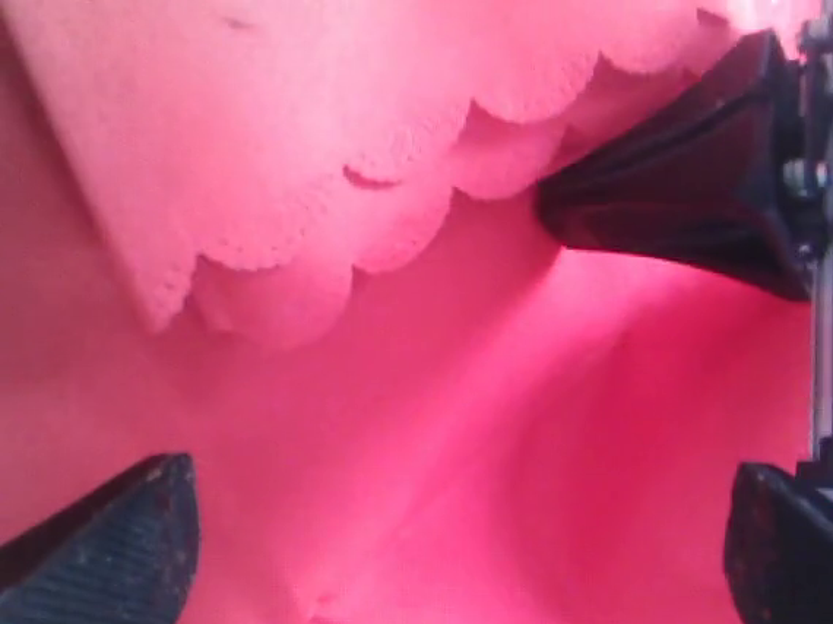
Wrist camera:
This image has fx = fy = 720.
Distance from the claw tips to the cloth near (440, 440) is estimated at 0.092 m.
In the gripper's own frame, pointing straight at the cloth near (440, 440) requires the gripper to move down.
